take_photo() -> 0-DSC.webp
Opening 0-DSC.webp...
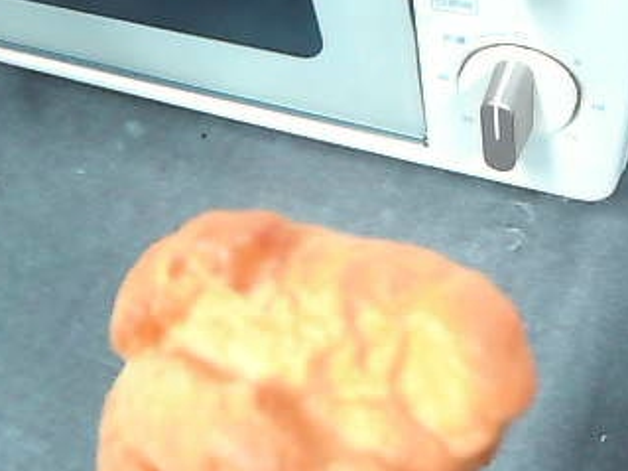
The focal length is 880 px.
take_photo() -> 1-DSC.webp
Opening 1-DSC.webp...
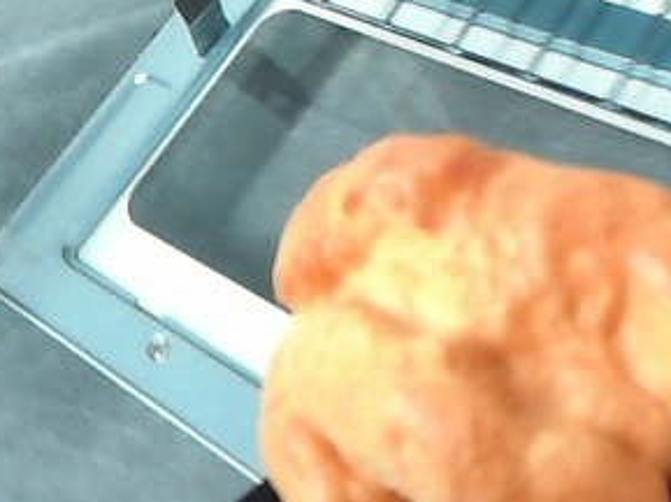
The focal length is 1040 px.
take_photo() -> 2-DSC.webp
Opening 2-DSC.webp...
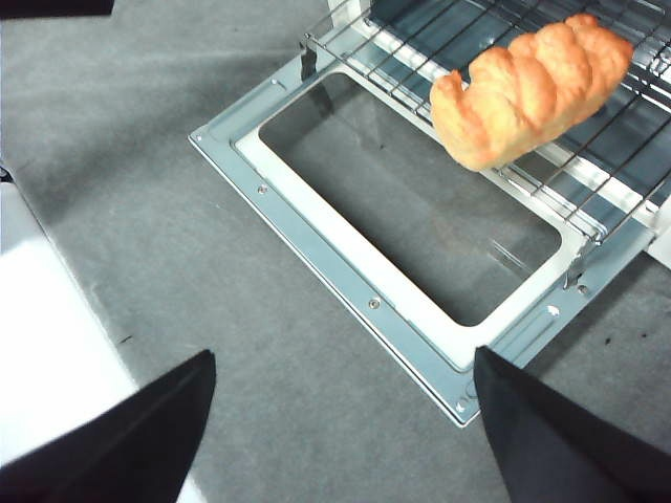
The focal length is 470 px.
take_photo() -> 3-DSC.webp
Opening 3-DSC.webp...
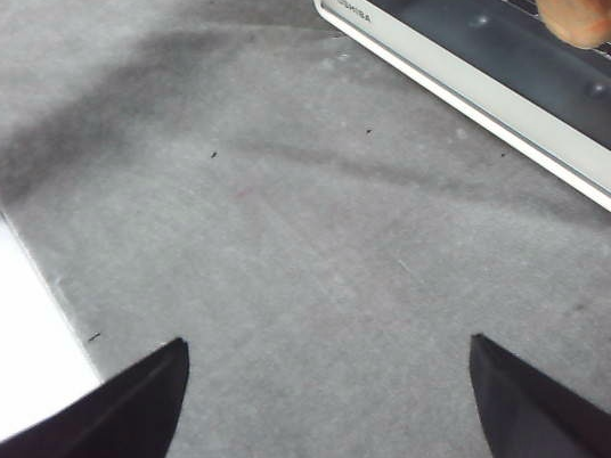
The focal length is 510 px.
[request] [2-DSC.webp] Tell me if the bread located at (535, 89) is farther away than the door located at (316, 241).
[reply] No
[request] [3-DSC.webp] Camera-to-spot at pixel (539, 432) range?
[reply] Roughly 3.4in.
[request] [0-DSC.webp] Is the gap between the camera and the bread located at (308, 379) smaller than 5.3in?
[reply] Yes
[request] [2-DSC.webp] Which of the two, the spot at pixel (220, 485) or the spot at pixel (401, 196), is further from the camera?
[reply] The spot at pixel (401, 196) is farther.
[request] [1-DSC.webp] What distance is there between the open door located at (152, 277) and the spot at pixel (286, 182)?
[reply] Roughly 2.7in.
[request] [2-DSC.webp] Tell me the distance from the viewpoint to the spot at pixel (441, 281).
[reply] About 13.2in.
